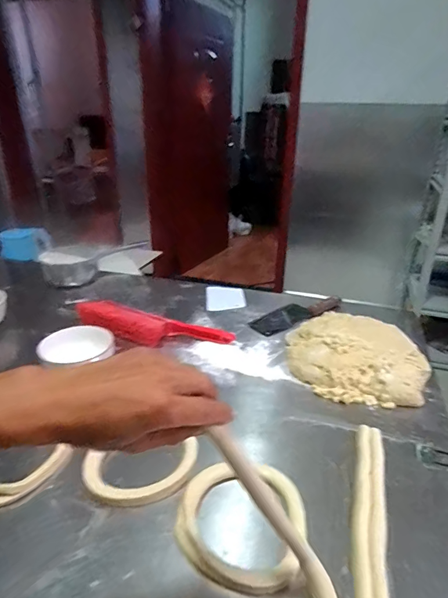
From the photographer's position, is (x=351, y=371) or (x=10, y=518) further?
(x=351, y=371)

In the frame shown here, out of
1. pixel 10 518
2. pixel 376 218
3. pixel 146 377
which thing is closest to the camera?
pixel 146 377

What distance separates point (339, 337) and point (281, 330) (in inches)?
7.43

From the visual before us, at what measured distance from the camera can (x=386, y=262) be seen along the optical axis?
104.82 inches

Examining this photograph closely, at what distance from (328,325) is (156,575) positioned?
60.8 cm

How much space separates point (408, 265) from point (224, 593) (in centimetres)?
251.9

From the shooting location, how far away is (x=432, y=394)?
74.0cm

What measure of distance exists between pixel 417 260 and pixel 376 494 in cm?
232.6

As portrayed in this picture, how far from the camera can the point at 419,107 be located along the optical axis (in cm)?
229.9

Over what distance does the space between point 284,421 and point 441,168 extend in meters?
2.233

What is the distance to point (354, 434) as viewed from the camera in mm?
652

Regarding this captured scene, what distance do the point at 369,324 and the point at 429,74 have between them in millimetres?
2000

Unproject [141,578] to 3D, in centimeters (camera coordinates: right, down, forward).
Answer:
(-9.4, 31.8, 45.2)

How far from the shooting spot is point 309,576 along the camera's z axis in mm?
417

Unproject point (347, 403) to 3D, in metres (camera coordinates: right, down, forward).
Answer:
(0.227, 0.192, 0.731)

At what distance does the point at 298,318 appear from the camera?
101.2cm

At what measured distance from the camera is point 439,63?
2.148 metres

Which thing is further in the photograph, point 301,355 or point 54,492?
point 301,355

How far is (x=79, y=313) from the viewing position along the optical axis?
1026 mm

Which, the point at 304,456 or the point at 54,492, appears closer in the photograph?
the point at 54,492

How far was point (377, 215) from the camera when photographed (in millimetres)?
2652

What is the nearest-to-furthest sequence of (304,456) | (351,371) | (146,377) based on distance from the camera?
(146,377), (304,456), (351,371)

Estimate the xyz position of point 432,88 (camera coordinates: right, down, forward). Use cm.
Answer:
(116.4, -117.7, 222.1)
